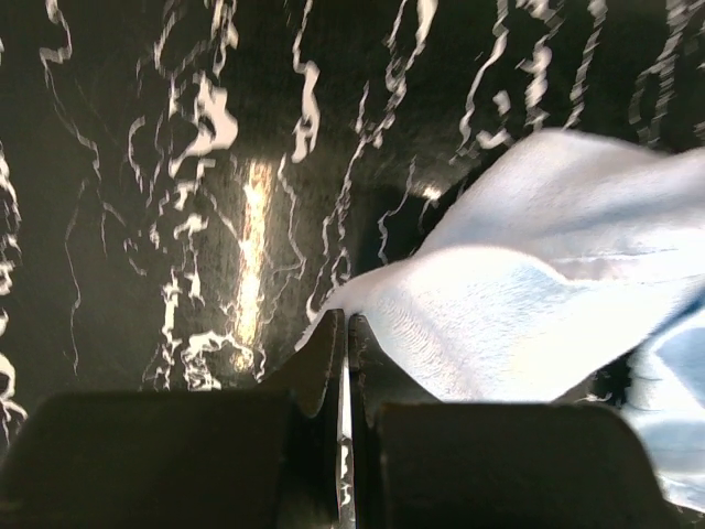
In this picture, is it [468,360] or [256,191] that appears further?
[256,191]

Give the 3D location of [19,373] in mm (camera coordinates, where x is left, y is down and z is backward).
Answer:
(226, 70, -286)

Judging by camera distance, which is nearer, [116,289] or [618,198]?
[618,198]

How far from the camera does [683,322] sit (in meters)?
0.23

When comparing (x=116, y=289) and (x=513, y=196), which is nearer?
(x=513, y=196)

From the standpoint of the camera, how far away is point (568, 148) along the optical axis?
23.4 cm

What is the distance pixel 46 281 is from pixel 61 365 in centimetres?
5.9

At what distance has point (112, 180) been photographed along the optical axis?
9.95 inches

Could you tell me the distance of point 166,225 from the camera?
0.26 m

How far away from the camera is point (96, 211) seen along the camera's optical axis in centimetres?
25.7

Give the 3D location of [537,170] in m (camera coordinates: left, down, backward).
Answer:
(-0.098, -0.052, -0.228)

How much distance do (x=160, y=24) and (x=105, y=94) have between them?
50mm

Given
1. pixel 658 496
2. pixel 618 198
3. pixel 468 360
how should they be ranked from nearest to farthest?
pixel 658 496 < pixel 468 360 < pixel 618 198

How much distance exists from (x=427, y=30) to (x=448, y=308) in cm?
15.5

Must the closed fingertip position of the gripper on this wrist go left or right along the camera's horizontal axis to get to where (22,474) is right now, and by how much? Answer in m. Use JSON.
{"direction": "left", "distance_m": 0.021}

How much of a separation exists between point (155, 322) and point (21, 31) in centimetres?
17.8

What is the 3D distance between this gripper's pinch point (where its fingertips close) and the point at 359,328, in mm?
29

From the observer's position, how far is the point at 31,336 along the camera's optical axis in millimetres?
279

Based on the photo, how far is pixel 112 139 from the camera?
24.6 centimetres

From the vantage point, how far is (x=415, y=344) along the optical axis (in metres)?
0.18

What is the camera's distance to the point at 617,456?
0.101 ft

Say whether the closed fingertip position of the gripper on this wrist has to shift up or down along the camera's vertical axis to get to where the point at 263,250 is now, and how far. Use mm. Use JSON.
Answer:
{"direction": "up", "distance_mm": 30}

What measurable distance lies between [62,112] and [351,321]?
8.88 inches

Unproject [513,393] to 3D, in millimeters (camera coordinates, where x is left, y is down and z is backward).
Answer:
(-76, 59, -202)

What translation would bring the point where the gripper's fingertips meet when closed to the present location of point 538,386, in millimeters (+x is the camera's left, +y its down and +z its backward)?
(-91, 37, -57)

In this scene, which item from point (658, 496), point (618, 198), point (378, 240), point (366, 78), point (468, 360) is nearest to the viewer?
point (658, 496)

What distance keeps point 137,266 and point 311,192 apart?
0.12 m
